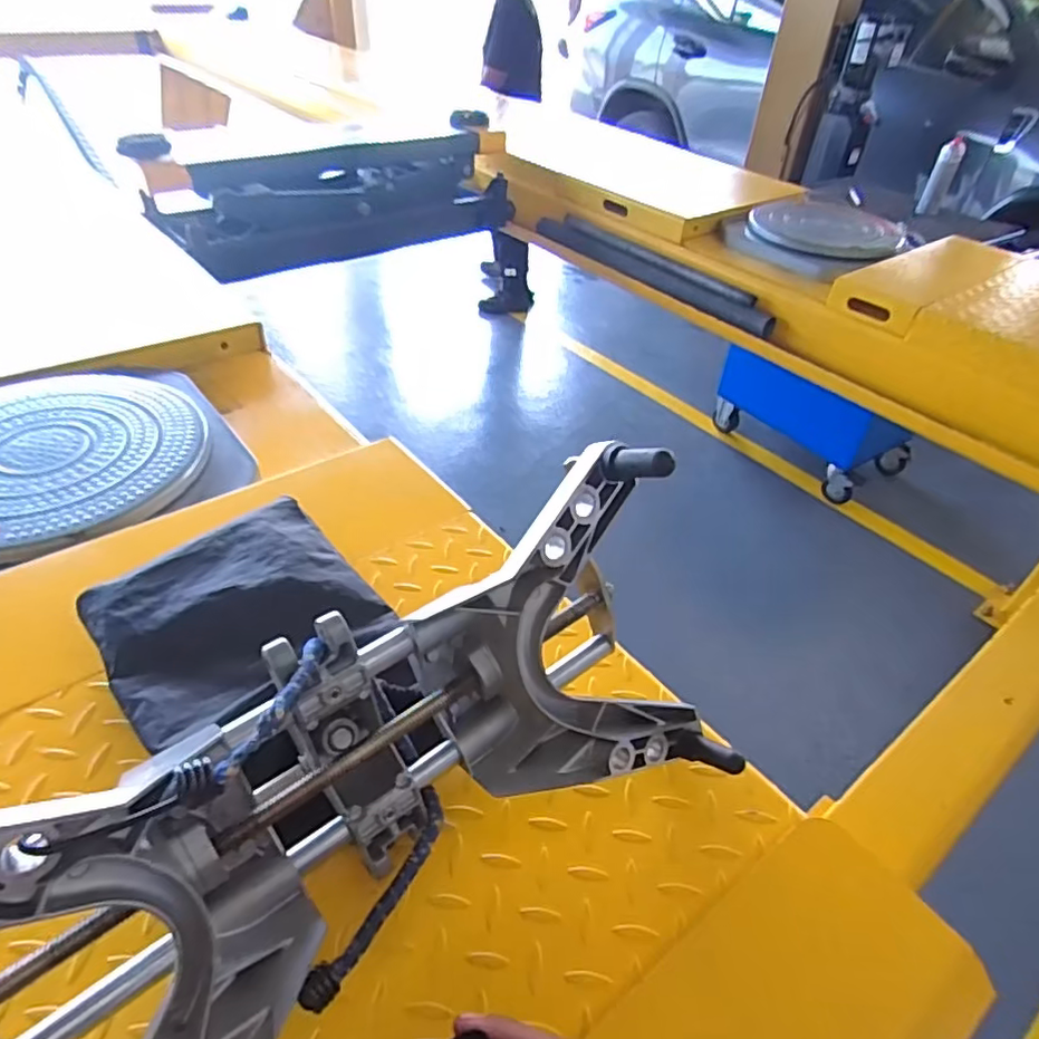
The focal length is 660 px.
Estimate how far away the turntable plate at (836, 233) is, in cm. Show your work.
Edges: (747, 216), (907, 241)
True size ≈ 37.5 cm
Apparent size = sqrt((907 - 747)^2 + (241 - 216)^2) = 162 px
Distance = focal length * true size / apparent size = 660 * 37.5 / 162 = 152.8 cm
